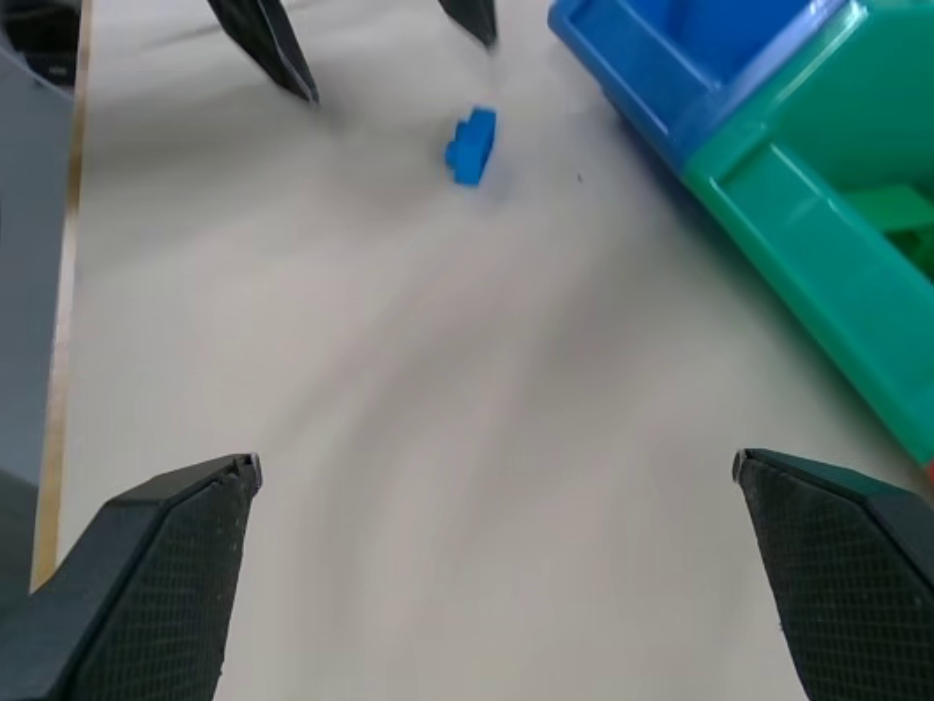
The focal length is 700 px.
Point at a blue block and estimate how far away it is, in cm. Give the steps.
Location: (468, 150)
Opposite edges: (456, 182), (483, 108)
Apparent span = √((483 − 456)² + (182 − 108)²) = 79 px
Real span ≈ 3.1 cm
Depth = focal length × real span ÷ apparent span = 700 × 3.1 ÷ 79 = 27.5 cm
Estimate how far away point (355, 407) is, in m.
0.197
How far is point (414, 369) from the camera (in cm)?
20.7
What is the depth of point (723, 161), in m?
0.210
